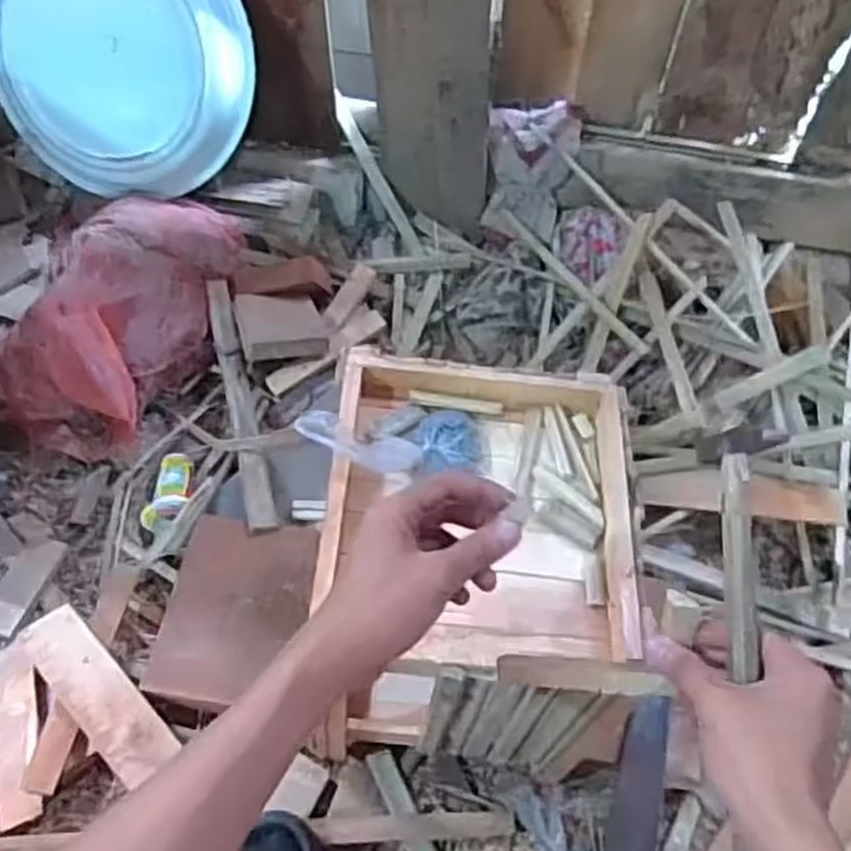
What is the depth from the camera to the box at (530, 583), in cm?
62.3
